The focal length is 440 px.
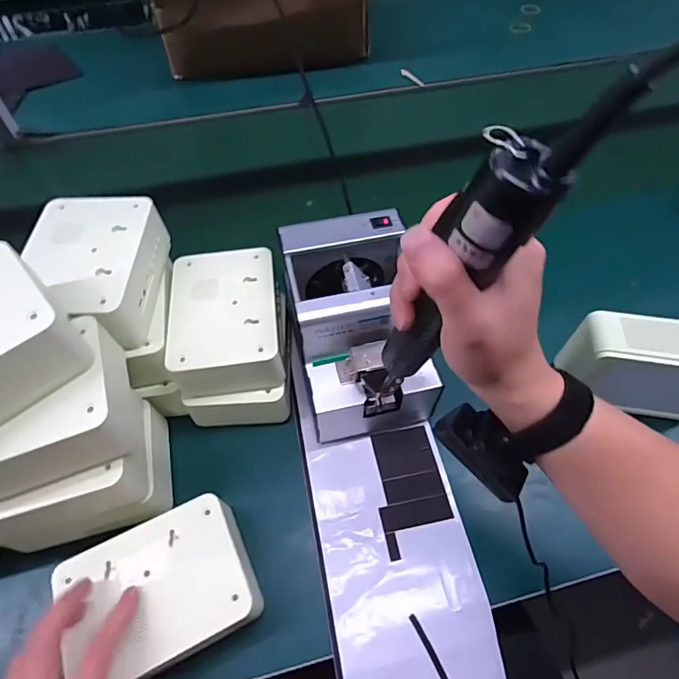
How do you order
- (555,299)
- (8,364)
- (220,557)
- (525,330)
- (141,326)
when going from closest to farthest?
(525,330) → (8,364) → (220,557) → (141,326) → (555,299)

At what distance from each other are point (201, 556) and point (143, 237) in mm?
283

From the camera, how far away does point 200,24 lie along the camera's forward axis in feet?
2.659

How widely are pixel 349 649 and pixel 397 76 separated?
93.8 centimetres

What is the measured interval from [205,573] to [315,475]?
13.5 cm

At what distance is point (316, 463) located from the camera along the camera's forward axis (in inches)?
17.98

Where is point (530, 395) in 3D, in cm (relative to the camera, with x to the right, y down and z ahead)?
(11.5, 3.4, 26.7)

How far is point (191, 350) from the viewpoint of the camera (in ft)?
1.329

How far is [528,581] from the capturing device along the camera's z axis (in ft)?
1.300

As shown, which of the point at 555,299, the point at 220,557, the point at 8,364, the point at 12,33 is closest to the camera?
the point at 8,364

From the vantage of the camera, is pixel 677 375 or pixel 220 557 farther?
pixel 677 375

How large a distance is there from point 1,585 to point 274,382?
30.1 centimetres

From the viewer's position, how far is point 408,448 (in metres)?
0.465

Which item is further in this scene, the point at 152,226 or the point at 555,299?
the point at 555,299

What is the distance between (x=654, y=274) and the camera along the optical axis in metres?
0.746

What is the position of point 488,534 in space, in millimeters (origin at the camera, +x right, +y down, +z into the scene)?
(140, 184, 418)

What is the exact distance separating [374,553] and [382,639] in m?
0.066

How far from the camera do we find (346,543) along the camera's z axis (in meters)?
0.417

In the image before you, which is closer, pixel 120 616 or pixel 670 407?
pixel 120 616

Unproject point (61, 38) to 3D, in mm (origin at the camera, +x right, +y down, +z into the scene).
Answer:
(-614, -664, 978)

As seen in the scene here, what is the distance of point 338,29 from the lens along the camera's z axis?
83.5 centimetres

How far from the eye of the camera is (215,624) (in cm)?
33.6

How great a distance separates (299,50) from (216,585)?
903 millimetres
